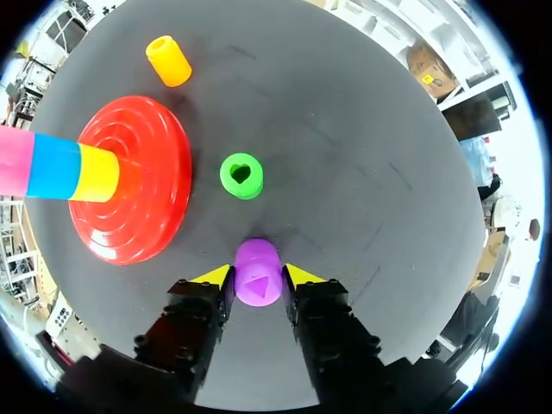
Question: Depth of the surface at column 348, row 153 minus depth of the purple cylinder at column 257, row 284, in millimeters?
Answer: 56 mm

Question: Kindly provide the distance between the surface at column 348, row 153 and the purple cylinder at column 257, row 284. (in millimeters)
Answer: 134 mm

Question: How much more remote from the camera is the surface at column 209, row 225 than the surface at column 155, row 163, in millimeters?
Answer: 25 mm

Question: Give me the range from the camera to the surface at column 134, row 259. (in millimeters)
Answer: 124 mm

Question: i need the depth for the surface at column 210, row 139
(in millimeters)
Answer: 147 mm

Question: How far back from the lens is the surface at column 204, row 56, in millimeters?
Answer: 144 mm

